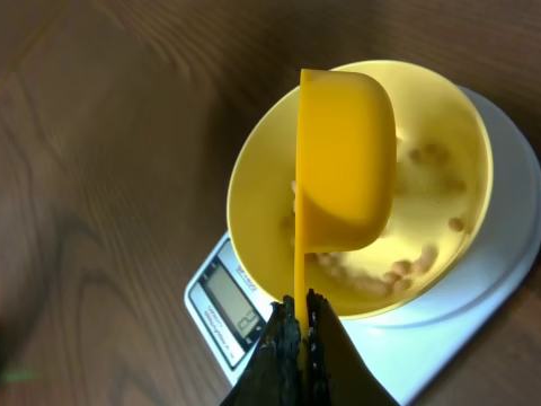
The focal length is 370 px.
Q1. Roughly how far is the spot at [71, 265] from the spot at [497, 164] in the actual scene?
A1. Close to 390 millimetres.

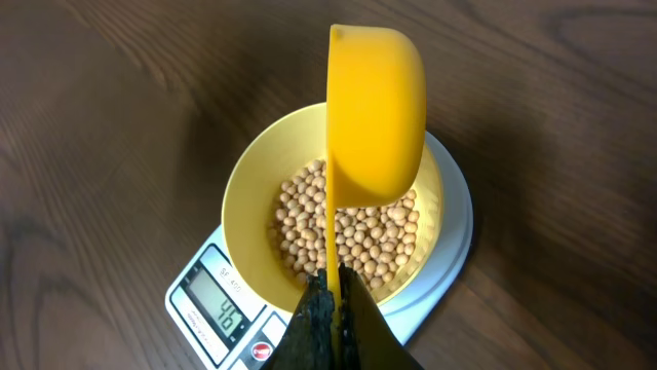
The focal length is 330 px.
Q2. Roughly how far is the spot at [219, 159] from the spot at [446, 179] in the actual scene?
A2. Close to 206 millimetres.

